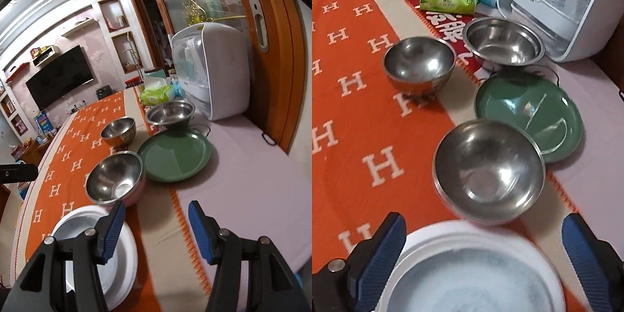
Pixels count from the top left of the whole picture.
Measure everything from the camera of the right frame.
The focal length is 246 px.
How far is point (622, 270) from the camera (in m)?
0.070
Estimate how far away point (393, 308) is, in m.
0.213
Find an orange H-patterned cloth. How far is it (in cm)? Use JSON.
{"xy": [316, 106], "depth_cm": 33.1}
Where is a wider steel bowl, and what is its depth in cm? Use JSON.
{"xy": [505, 42], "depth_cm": 44.8}
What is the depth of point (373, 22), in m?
0.451
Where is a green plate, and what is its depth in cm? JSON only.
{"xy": [529, 118], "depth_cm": 37.7}
